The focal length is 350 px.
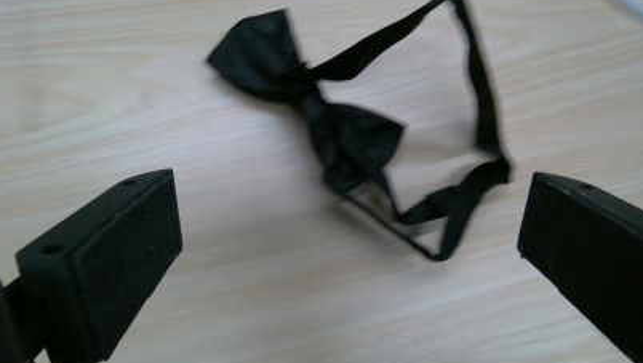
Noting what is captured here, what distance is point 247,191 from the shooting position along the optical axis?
6.68 inches

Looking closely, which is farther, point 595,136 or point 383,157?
point 595,136

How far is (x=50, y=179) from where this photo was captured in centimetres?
16.1

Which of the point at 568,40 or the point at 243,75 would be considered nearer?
the point at 243,75

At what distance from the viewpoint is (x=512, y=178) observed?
0.610 feet

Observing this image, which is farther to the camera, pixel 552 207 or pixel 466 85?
pixel 466 85

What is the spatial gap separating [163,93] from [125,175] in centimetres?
4.5

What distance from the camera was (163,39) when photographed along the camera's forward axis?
0.18 meters

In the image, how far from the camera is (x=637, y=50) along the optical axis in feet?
0.70

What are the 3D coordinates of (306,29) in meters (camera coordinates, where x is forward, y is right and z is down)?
(0.194, -0.008, -0.085)

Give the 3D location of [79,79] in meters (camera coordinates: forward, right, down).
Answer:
(0.174, -0.121, -0.051)

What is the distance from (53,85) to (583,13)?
30.7 centimetres

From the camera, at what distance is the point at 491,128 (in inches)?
7.05

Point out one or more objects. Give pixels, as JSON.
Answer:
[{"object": "bow tie", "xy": [347, 138]}]

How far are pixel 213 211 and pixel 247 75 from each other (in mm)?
69

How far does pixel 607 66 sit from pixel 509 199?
4.43 inches

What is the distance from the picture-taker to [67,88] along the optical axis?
172 mm

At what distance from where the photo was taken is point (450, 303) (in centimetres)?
16.7
